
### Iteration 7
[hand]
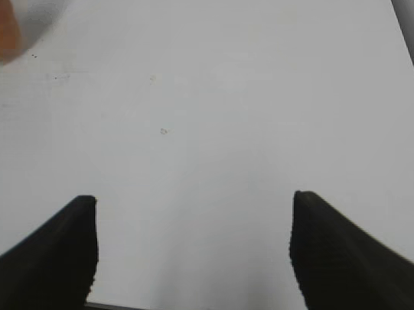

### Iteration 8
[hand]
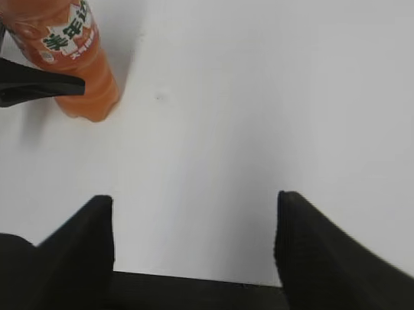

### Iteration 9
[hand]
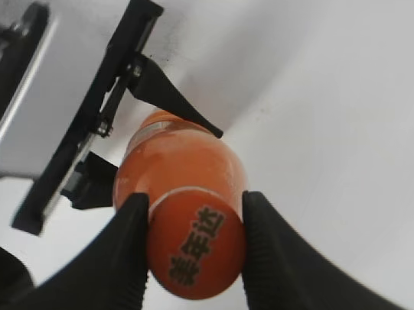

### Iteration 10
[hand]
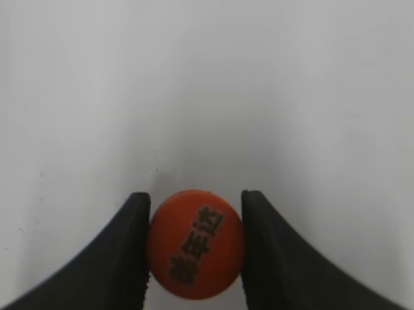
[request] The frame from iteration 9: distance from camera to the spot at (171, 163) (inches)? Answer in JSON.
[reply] {"answer_in": 5.1}
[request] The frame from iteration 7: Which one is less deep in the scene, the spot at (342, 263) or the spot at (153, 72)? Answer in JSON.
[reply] {"answer": "spot at (342, 263)"}
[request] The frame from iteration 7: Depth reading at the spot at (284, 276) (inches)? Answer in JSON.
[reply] {"answer_in": 13.4}
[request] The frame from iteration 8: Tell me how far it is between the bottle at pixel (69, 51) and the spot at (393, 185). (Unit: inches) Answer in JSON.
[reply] {"answer_in": 13.4}
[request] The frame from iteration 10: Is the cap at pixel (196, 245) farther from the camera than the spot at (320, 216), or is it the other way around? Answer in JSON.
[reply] {"answer": "spot at (320, 216)"}
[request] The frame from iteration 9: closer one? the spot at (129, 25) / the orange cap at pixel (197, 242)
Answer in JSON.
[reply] {"answer": "orange cap at pixel (197, 242)"}
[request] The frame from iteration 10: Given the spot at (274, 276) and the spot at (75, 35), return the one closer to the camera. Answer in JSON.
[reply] {"answer": "spot at (274, 276)"}
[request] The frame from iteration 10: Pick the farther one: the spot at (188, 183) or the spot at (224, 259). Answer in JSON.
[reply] {"answer": "spot at (188, 183)"}
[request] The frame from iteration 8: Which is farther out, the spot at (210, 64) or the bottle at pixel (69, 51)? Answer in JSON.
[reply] {"answer": "spot at (210, 64)"}
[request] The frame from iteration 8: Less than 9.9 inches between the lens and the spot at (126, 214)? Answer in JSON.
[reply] {"answer": false}
